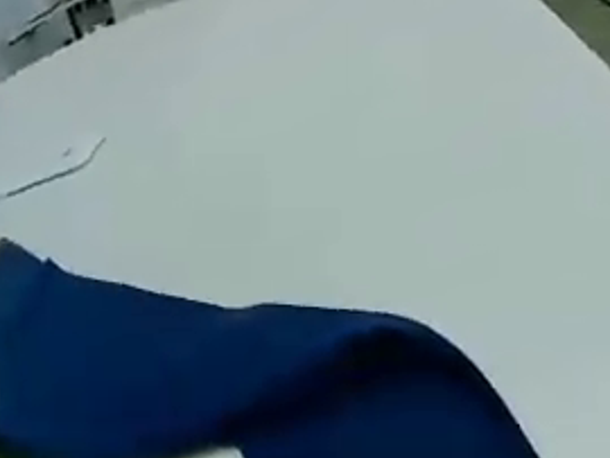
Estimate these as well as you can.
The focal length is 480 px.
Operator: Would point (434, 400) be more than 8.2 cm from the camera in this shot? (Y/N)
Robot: Y
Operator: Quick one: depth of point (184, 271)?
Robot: 26.9 cm
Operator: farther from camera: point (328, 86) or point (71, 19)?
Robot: point (71, 19)
